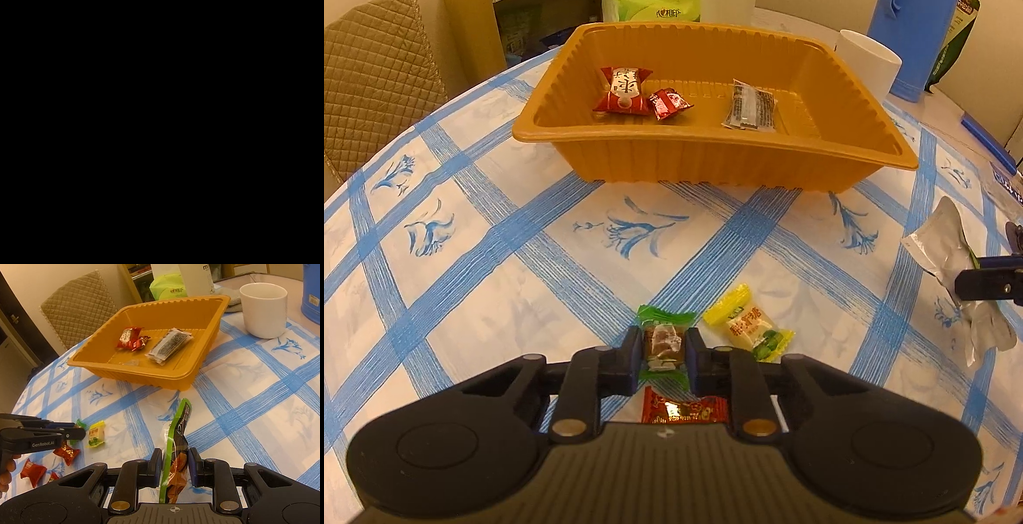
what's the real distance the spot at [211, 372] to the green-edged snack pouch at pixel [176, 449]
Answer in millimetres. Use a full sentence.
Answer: distance from the spot at [211, 372] to the green-edged snack pouch at pixel [176, 449] is roughly 180 millimetres
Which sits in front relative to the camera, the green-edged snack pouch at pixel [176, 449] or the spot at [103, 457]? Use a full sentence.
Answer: Comparing the green-edged snack pouch at pixel [176, 449] and the spot at [103, 457], the smaller distance from the camera belongs to the green-edged snack pouch at pixel [176, 449].
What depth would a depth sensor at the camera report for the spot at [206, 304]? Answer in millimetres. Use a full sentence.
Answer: Relative to the camera, the spot at [206, 304] sits at a depth of 312 millimetres.
